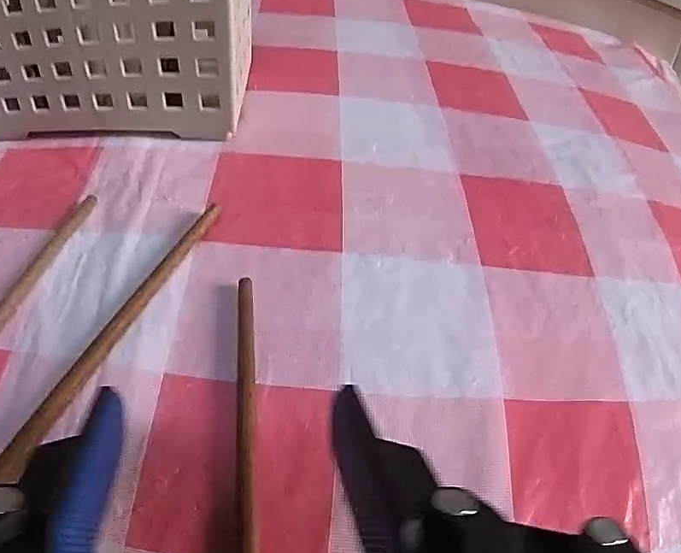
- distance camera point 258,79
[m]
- About 0.280 m
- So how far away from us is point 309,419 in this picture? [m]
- About 0.158 m
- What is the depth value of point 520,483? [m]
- About 0.152 m
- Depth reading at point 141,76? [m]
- About 0.207 m
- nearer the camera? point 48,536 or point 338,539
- Point 48,536
